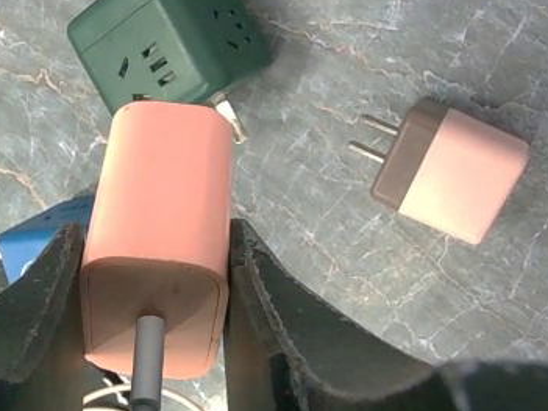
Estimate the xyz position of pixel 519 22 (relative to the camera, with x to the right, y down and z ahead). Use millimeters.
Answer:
(88, -67, 260)

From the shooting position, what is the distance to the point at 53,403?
84 millimetres

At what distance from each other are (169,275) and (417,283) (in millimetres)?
207

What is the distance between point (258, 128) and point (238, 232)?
0.18m

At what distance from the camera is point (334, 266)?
320 millimetres

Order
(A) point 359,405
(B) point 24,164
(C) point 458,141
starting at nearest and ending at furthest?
(A) point 359,405, (C) point 458,141, (B) point 24,164

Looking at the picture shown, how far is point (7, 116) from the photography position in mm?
365

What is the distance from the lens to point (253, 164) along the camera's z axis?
318 mm

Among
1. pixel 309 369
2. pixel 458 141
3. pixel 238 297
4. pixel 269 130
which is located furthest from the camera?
pixel 269 130

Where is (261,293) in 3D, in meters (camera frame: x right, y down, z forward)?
(-0.002, 0.013, 0.101)

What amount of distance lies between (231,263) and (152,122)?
0.119ft

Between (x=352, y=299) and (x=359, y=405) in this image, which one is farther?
(x=352, y=299)

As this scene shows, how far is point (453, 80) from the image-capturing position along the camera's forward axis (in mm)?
274

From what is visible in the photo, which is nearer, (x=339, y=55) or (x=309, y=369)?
(x=309, y=369)

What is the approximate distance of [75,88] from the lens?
1.118ft

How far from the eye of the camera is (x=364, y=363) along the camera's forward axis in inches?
3.06

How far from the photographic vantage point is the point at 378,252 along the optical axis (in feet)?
1.02

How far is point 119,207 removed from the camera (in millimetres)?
123

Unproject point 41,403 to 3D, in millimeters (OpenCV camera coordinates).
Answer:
(-27, 23, 76)

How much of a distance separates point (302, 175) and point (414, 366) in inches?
9.26

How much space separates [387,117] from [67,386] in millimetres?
216

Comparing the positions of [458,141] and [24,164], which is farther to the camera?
[24,164]

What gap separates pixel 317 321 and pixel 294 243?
231mm
